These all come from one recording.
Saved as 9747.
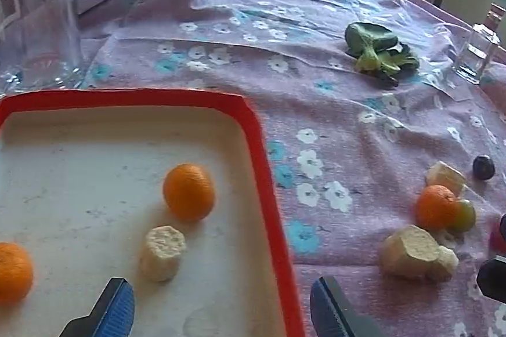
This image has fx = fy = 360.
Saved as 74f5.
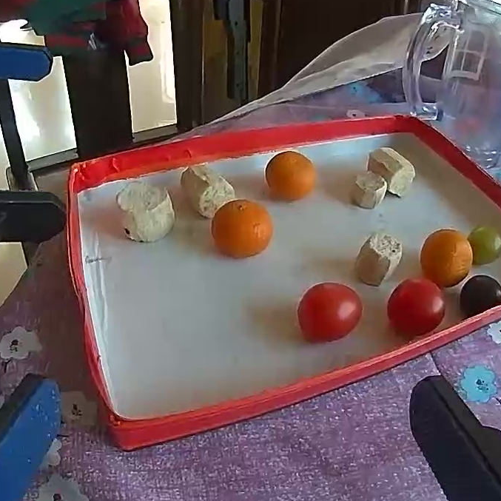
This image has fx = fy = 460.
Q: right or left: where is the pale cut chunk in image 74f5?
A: Left.
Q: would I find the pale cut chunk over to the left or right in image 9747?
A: Left.
